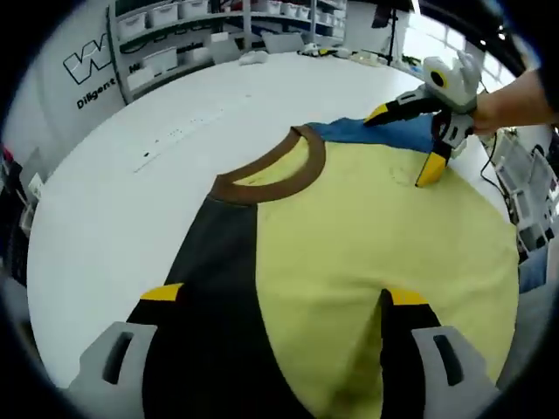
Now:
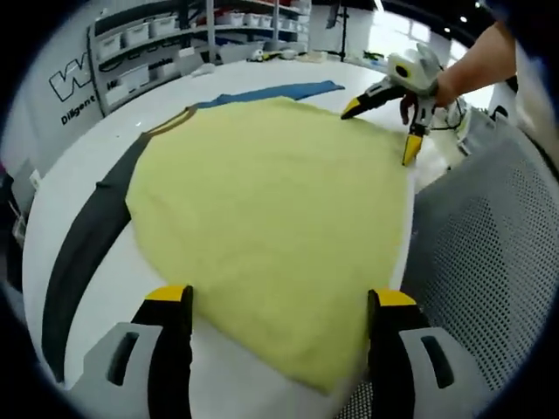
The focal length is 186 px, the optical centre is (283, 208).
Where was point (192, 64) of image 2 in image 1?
[227, 50]
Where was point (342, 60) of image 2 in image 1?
[389, 64]
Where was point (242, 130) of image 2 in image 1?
[424, 227]
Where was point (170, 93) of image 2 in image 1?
[220, 85]
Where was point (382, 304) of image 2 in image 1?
on the gripper
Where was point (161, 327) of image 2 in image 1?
on the gripper
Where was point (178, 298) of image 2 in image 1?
on the gripper
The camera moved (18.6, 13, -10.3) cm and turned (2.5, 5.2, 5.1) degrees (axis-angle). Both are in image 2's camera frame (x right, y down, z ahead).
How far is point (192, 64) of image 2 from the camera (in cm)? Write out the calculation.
In image 1: (227, 50)
Lens distortion: too large to triangulate
Depth by eye ~ 148.2 cm
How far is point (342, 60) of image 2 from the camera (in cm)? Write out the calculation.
In image 1: (389, 64)
Lens distortion: too large to triangulate
Depth by eye ~ 151.6 cm
